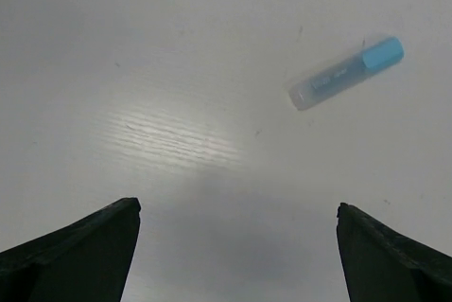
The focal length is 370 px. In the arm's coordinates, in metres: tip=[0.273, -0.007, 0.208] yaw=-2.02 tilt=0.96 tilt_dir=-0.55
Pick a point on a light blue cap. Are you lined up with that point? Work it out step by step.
Light blue cap: at (386, 53)
Spot straight below the gripper: (214, 200)
Error right in the picture ≈ 0.157 m
Error up in the picture ≈ 0.138 m
Picture right, in the arm's axes = (cos(yaw), sin(yaw)) = (cos(-2.02), sin(-2.02)) = (-0.434, -0.901)
Picture up, in the arm's axes = (-sin(yaw), cos(yaw)) = (0.901, -0.434)
Move = error right × picture right + error up × picture up = 0.157 × (-0.434, -0.901) + 0.138 × (0.901, -0.434) = (0.056, -0.201) m
Goal = tip + move = (0.273, -0.007) + (0.056, -0.201) = (0.329, -0.208) m
Distance to move = √(0.056² + (-0.201)²) = 0.209 m
Lined up (within 0.02 m)? 0.209 ≥ 0.02, so no
